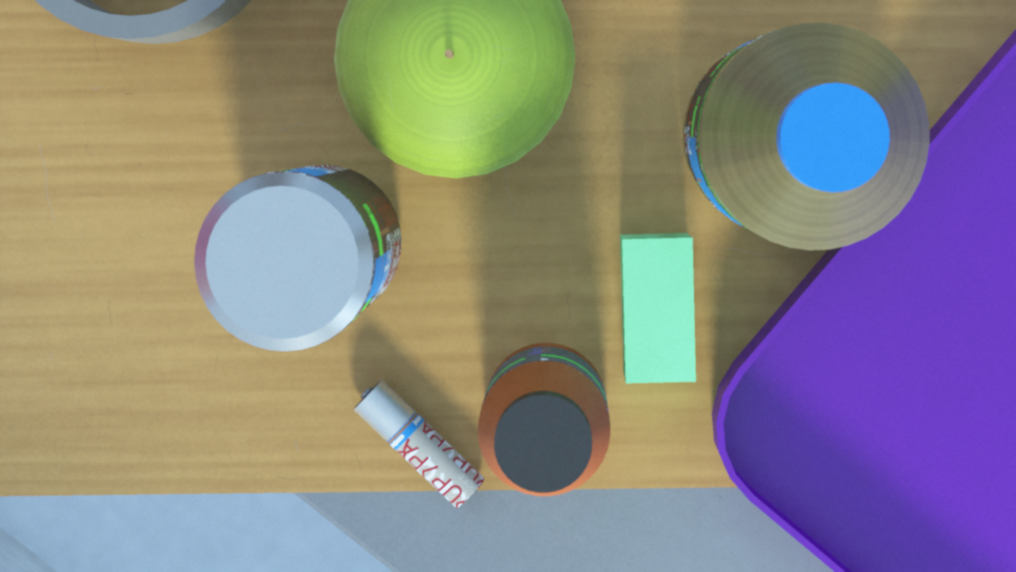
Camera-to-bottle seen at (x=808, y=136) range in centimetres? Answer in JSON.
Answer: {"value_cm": 67.6}
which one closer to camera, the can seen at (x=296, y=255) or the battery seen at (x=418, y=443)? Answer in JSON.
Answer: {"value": "can"}
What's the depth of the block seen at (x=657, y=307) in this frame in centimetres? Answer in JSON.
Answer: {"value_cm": 81.8}
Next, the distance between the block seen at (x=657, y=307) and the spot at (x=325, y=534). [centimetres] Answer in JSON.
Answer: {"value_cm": 87.5}
